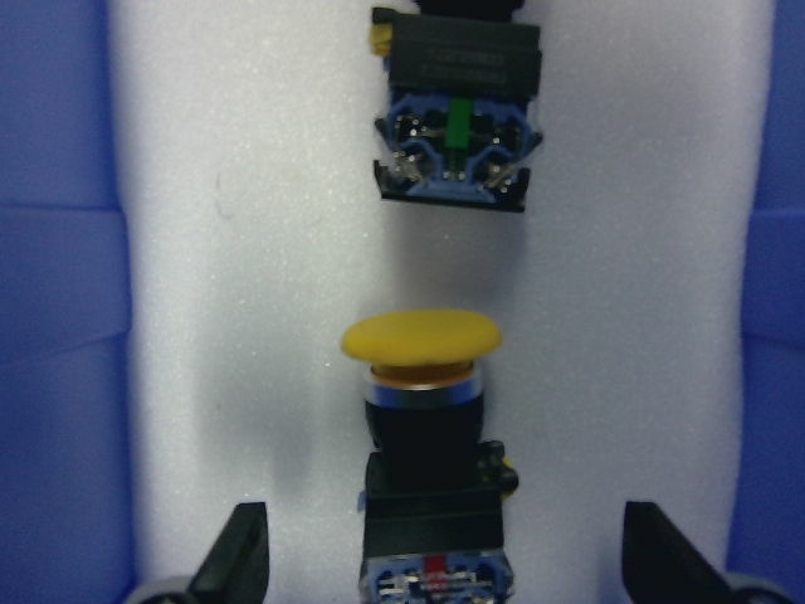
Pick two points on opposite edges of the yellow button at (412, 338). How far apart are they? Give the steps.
True size ≈ 4.3 cm
Edges: (344, 338), (501, 338)
Size in the image = 501 - 344 = 157 px
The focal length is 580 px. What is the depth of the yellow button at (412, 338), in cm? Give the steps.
Distance = focal length * true size / size in the image = 580 * 4.3 / 157 = 15.9 cm
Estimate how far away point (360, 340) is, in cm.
15.1
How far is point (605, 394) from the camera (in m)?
0.16
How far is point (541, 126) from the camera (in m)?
0.15
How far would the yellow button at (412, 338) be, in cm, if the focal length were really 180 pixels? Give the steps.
Distance = focal length * true size / size in the image = 180 * 4.3 / 157 = 4.9 cm
